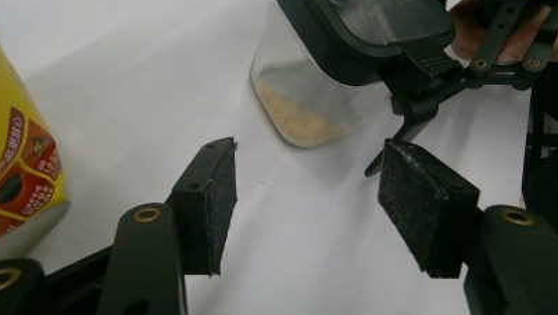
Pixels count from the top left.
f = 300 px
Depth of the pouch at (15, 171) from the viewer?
112 mm
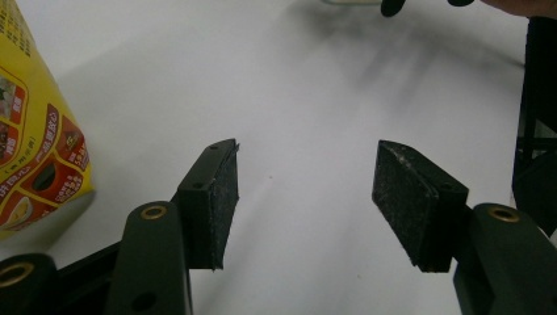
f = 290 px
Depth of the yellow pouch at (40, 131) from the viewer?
107 mm
